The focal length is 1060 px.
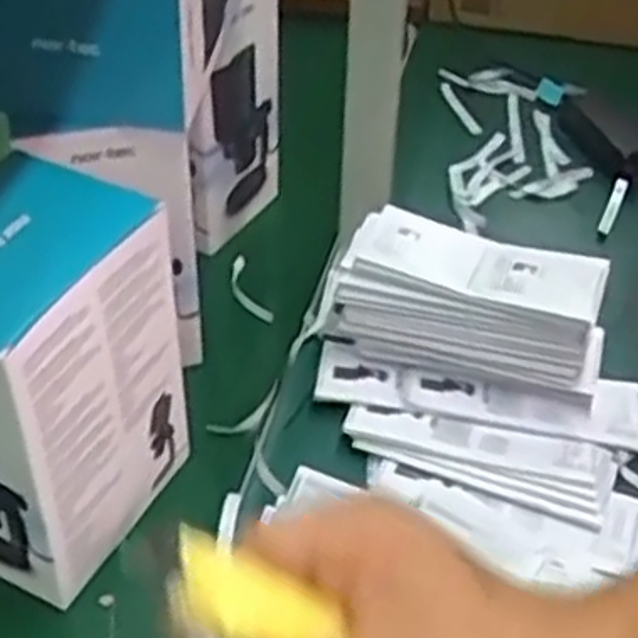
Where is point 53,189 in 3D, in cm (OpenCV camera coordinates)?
(-16.7, -8.1, 65.9)

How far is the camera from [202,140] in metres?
0.866

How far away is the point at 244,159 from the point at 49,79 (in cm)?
29.5

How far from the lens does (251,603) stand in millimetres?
322

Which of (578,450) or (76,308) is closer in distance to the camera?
(76,308)

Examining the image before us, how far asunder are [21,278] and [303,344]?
246 mm

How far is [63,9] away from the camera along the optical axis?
2.035 feet

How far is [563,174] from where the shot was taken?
1026mm

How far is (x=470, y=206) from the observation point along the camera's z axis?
101.5 cm

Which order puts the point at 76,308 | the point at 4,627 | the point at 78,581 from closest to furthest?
the point at 76,308 → the point at 78,581 → the point at 4,627

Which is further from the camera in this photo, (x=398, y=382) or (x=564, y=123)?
(x=564, y=123)

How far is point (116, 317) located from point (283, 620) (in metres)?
0.325

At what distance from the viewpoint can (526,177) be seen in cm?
102.9

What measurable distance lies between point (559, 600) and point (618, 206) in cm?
72.2

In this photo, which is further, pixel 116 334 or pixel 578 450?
pixel 578 450

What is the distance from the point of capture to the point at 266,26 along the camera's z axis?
0.880 metres

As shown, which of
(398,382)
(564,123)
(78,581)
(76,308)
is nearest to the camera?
(76,308)

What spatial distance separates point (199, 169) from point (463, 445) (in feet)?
1.060

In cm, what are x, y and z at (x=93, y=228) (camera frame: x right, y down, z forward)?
(-14.4, -5.8, 66.9)

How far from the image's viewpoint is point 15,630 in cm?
96.3

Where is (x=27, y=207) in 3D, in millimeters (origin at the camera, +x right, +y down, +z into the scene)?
(-187, -71, 674)

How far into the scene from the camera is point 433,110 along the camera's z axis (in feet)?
3.741

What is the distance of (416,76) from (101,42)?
0.609m
